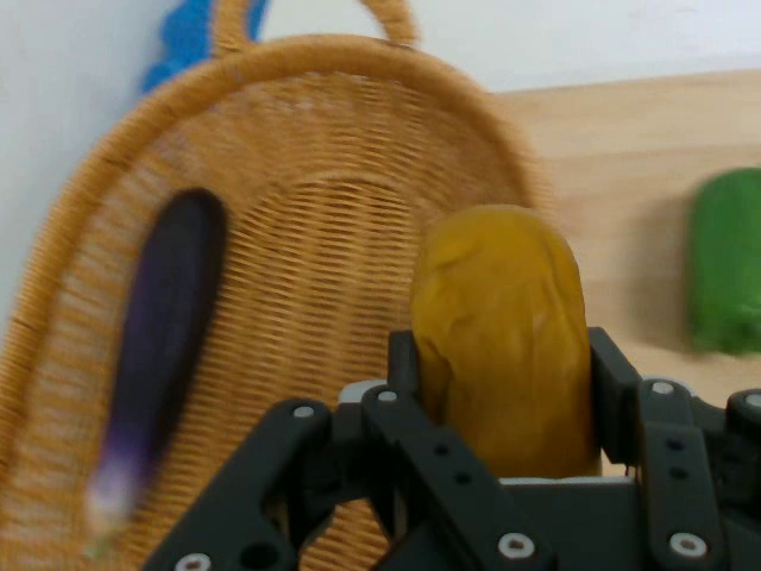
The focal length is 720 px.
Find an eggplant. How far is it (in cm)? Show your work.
Location: (170, 306)
Edges: (112, 538), (199, 189)
Span in pixels = √((199 − 112)² + (538 − 189)²) = 360 px
Real span ≈ 18.2 cm
Depth = focal length × real span ÷ span in pixels = 720 × 18.2 ÷ 360 = 36.4 cm
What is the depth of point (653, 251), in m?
0.379
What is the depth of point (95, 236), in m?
0.397
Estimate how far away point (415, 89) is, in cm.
37.1
